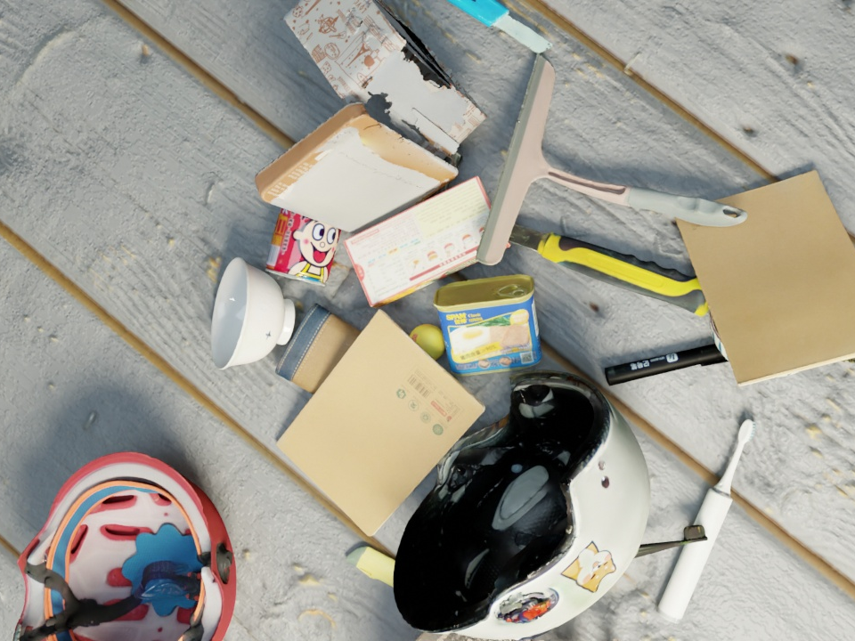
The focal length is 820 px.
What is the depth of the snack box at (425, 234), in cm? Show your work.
Edges: (356, 275), (490, 210)
Real size ≈ 15.3 cm
Apparent size = √((490 − 356)² + (275 − 210)²) = 149 px
Distance from the camera = focal length × real size / apparent size = 820 × 15.3 / 149 = 84.2 cm
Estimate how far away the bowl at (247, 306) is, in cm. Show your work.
Edges: (240, 257), (240, 365)
Real size ≈ 11.4 cm
Apparent size = 365 − 257 = 108 px
Distance from the camera = focal length × real size / apparent size = 820 × 11.4 / 108 = 86.6 cm
